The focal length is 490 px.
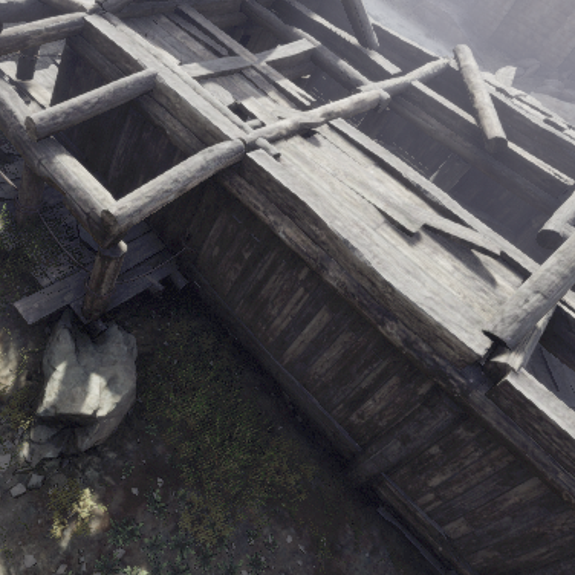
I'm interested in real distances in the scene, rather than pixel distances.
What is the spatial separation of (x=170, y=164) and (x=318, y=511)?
638 cm

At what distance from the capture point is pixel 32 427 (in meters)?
7.22

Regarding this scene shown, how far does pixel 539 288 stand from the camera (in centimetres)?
724

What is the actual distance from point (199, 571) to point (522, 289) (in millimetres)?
5971

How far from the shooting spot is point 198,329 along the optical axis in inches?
367

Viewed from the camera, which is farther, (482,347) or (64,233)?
(64,233)

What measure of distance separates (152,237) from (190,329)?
6.78ft

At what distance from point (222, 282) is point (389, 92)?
618cm

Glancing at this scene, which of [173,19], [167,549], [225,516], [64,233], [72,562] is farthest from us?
[173,19]

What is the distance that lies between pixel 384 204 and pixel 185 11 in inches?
253

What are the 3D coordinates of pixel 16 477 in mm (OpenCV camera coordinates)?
(-3908, 2695, 6870)

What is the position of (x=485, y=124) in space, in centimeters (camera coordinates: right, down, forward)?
(438, -376, 1149)

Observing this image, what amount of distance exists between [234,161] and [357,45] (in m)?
6.85

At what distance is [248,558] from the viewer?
7712mm

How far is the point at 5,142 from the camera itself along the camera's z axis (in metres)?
9.47

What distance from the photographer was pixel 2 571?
20.6 ft

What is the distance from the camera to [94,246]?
29.4 feet

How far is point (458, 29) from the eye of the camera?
30.1 m

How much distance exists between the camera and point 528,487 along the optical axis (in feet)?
23.8

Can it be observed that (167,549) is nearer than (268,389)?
Yes

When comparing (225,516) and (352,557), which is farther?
(352,557)

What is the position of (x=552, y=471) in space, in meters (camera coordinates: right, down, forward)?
(3.13, 2.16, 6.87)

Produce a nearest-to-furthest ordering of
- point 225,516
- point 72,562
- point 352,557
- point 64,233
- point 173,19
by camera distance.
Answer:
point 72,562 → point 225,516 → point 352,557 → point 64,233 → point 173,19
